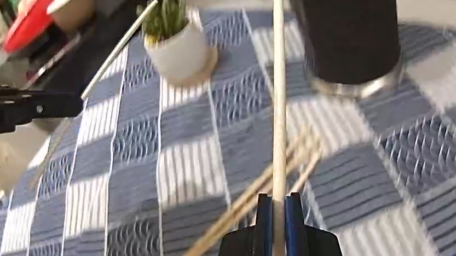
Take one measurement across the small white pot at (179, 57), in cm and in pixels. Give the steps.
Real span ~ 7.5 cm
Opposite edges: (155, 66), (208, 45)
Apparent span = sqrt((208 - 155)**2 + (66 - 45)**2) = 57 px
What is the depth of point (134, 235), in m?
0.31
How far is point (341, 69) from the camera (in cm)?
32.8
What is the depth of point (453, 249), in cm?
21.8
